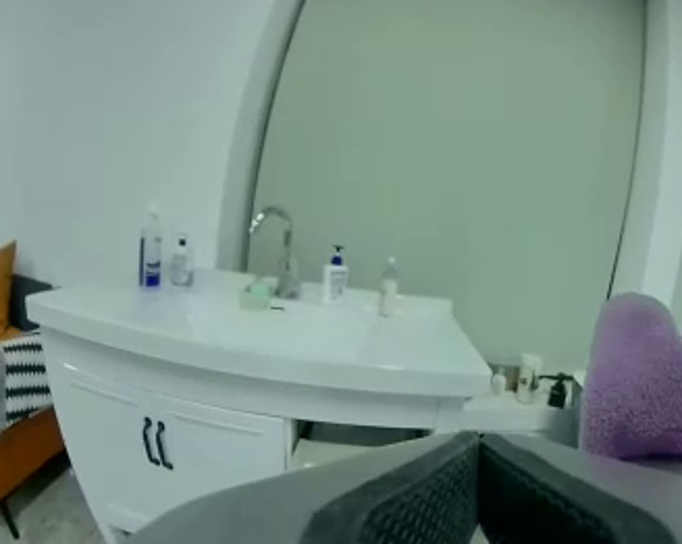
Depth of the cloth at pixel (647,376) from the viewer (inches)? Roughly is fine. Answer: 4
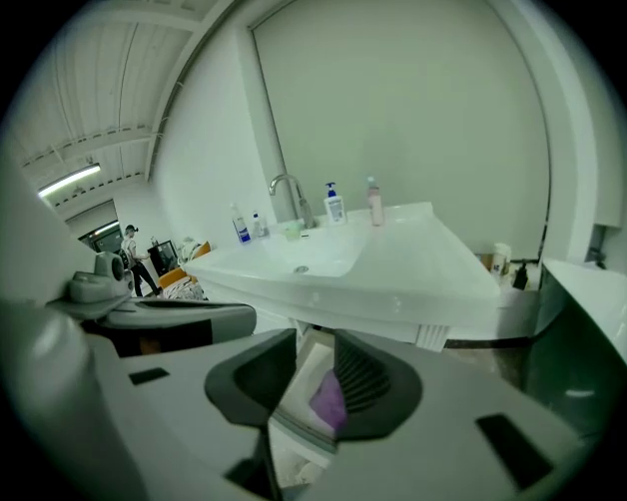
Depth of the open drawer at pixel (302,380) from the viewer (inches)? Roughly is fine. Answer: 12
